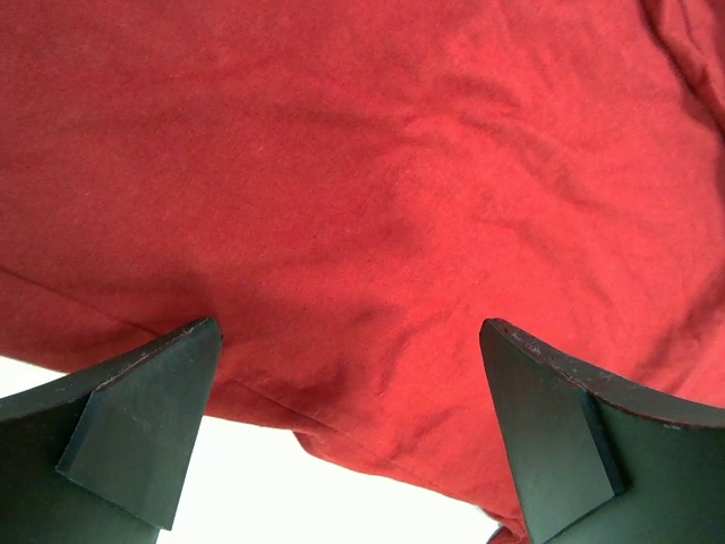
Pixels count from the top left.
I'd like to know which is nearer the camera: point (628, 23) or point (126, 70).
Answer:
point (126, 70)
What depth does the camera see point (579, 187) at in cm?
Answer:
19.8 cm
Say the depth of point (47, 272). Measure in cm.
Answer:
12.4 cm
